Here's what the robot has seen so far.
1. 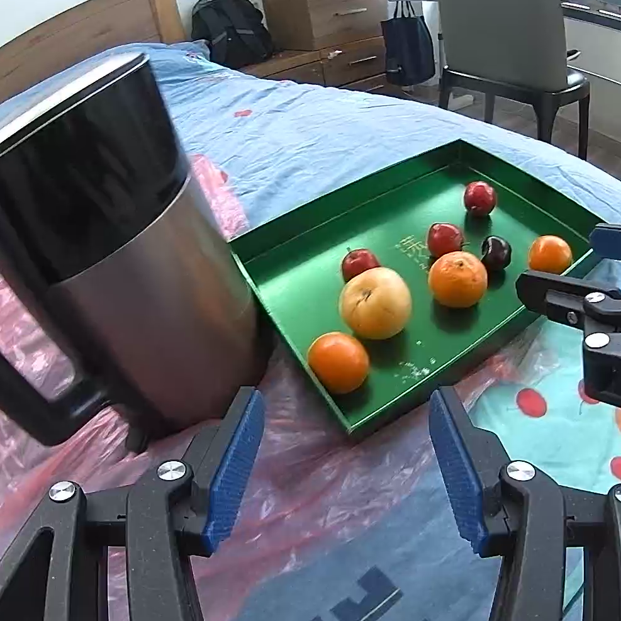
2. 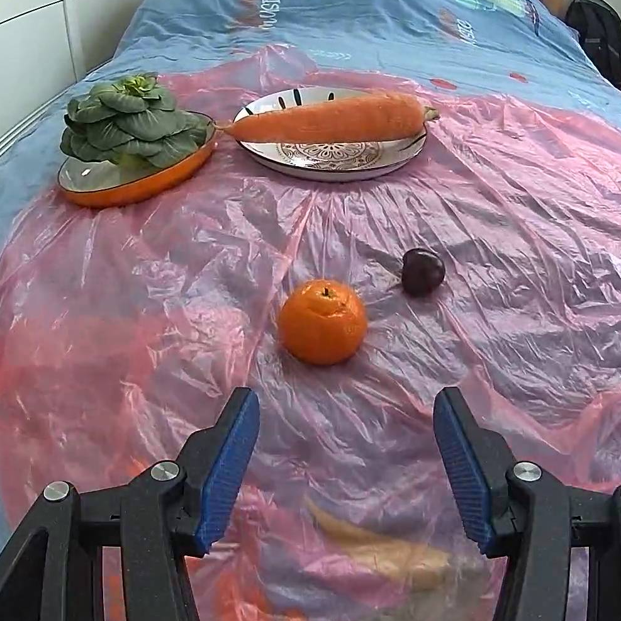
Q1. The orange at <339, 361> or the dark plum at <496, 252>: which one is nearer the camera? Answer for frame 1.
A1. the orange

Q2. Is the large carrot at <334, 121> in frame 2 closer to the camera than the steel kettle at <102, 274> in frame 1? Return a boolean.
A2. false

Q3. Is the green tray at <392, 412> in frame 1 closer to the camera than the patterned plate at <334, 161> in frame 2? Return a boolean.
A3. true

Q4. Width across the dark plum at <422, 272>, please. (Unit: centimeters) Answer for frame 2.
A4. 2.8 centimeters

